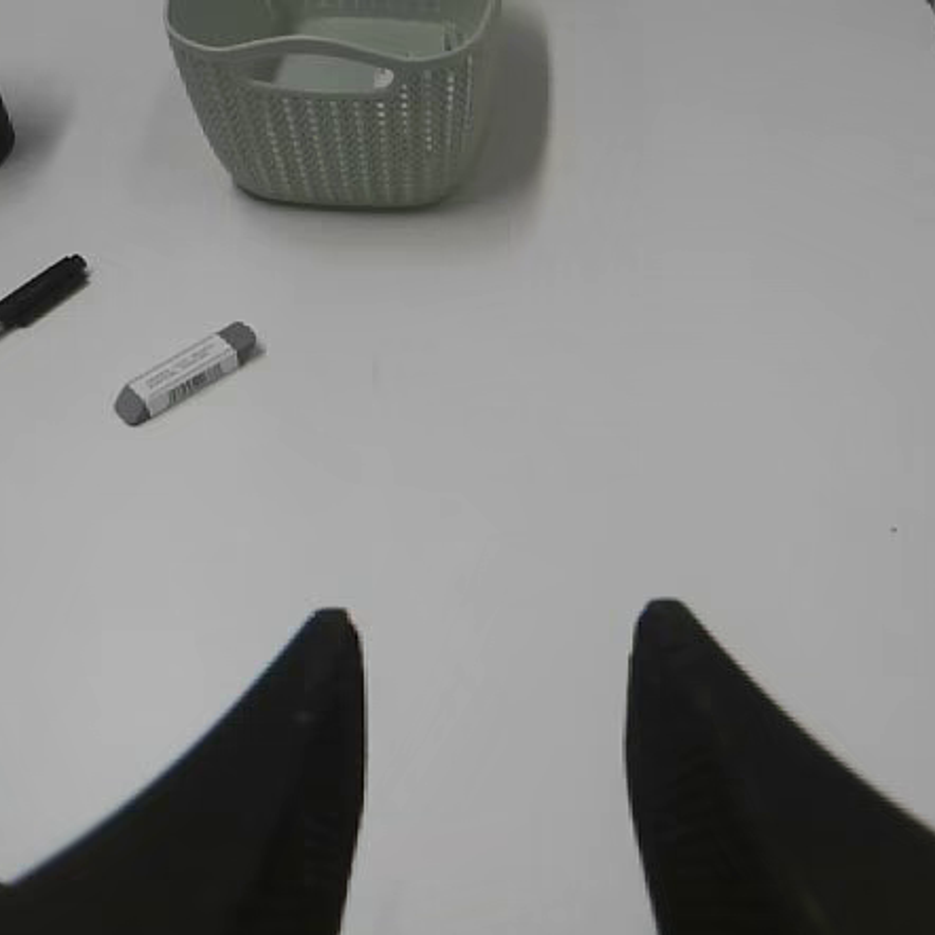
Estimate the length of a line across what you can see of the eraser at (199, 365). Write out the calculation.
Actual size ≈ 6.5 cm
Edges: (117, 413), (254, 334)
Apparent size = √((254 − 117)² + (413 − 334)²) = 158 px
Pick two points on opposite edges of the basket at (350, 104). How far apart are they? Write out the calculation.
Actual size ≈ 13.4 cm
Edges: (193, 103), (487, 103)
Apparent size = 487 − 193 = 294 px
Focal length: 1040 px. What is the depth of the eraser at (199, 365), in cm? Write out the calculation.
Depth = focal length × actual size ÷ apparent size = 1040 × 6.5 ÷ 158 = 42.8 cm
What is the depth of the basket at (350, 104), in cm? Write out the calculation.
Depth = focal length × actual size ÷ apparent size = 1040 × 13.4 ÷ 294 = 47.4 cm
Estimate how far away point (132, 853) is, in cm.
7.3
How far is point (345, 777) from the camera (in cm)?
10.7
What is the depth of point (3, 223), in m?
0.504
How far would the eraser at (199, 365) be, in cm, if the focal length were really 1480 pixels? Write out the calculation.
Depth = focal length × actual size ÷ apparent size = 1480 × 6.5 ÷ 158 = 60.9 cm
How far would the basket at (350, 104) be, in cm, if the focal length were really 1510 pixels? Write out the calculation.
Depth = focal length × actual size ÷ apparent size = 1510 × 13.4 ÷ 294 = 68.8 cm
